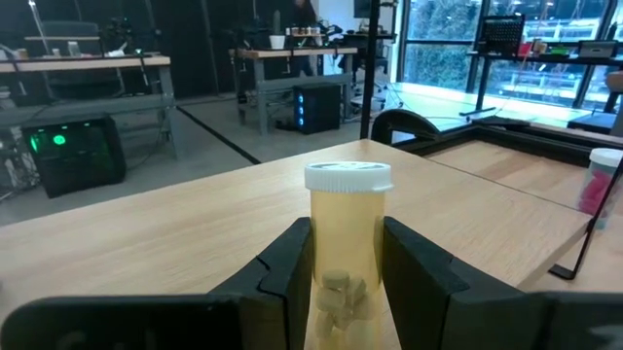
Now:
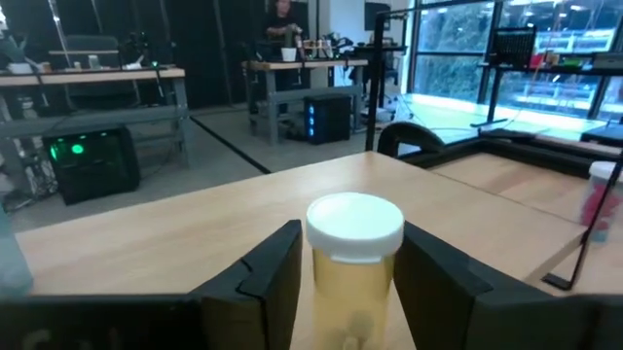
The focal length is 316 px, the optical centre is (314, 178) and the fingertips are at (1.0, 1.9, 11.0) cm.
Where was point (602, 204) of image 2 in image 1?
[608, 192]
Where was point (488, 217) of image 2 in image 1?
[493, 204]
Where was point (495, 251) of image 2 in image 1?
[500, 240]
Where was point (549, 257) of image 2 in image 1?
[558, 246]
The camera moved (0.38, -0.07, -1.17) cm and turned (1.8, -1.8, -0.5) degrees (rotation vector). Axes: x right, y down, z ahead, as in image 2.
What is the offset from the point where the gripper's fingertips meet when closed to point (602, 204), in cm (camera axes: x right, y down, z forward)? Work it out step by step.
Match in image 1: (608, 192)
Lens distortion: small
Corrected for the turn = (608, 192) rotated by (-1.8, 1.8, 0.5) degrees = (628, 205)
Parallax in x = 628 - 602 = 26 px
Pixels from centre = 628 - 314 = 314 px
Depth = (focal length · move right - pixels from centre · move ahead) / parallax = (316 · 0.38 - 314 · (-1.17)) / 26 = (120.08 - (-367.38)) / 26 = 487.46 / 26 = 18.7 cm
Right of the camera ≈ 17.2 cm
Down from the camera ≈ 1.6 cm
Offset = (right, down, depth) - fingertips = (17.2, 1.6, 18.7) - (1.0, 1.9, 11.0) = (16.2, -0.3, 7.7) cm
Between the fingers? no
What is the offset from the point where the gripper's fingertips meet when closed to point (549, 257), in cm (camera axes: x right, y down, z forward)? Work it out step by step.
Match in image 1: (558, 246)
Lens distortion: small
Corrected for the turn = (558, 246) rotated by (-1.8, 1.8, 0.5) degrees = (576, 261)
Parallax in x = 576 - 549 = 27 px
Pixels from centre = 576 - 314 = 262 px
Depth = (focal length · move right - pixels from centre · move ahead) / parallax = (316 · 0.38 - 262 · (-1.17)) / 27 = (120.08 - (-306.54)) / 27 = 426.62 / 27 = 15.8 cm
Right of the camera ≈ 11.9 cm
Down from the camera ≈ 4.0 cm
Offset = (right, down, depth) - fingertips = (11.9, 4.0, 15.8) - (1.0, 1.9, 11.0) = (10.9, 2.1, 4.8) cm
Between the fingers? no
